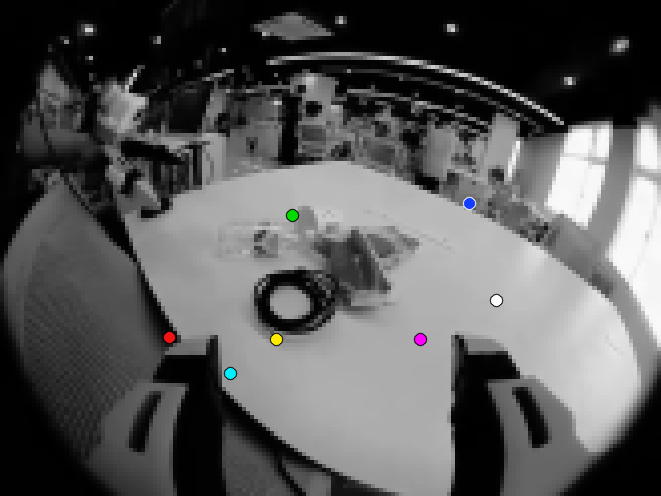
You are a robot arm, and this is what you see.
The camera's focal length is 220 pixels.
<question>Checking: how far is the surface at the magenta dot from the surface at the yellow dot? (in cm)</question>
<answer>20.1 centimeters</answer>
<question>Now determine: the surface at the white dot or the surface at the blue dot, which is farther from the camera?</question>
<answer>The surface at the blue dot</answer>
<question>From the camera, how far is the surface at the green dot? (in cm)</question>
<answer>53.4 centimeters</answer>
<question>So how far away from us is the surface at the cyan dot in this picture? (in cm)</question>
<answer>18.9 centimeters</answer>
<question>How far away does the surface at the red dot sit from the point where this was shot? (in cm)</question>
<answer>20.7 centimeters</answer>
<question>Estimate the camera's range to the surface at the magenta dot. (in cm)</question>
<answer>27.7 centimeters</answer>
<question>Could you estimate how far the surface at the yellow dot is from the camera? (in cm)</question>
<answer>24.4 centimeters</answer>
